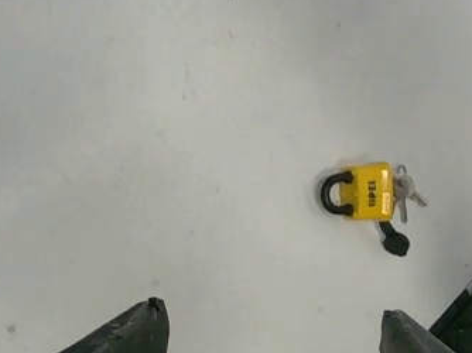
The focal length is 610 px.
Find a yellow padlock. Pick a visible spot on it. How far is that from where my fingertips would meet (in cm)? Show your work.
Where the fingertips would meet: at (270, 318), depth ≈ 14.9 cm
Yellow padlock: at (363, 184), depth ≈ 49.7 cm
Ahead = object depth − fingertip depth = 49.7 − 14.9 = 34.8 cm
Right of the fingertips ≈ 6.3 cm
Down from the fingertips ≈ -7.0 cm
Straight-line distance = √(ahead² + right² + down²) = √(34.8² + 6.3² + (-7.0)²) = 36.1 cm
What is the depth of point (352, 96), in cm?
52.7
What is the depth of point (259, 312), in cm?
46.1
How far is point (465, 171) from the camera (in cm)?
61.9
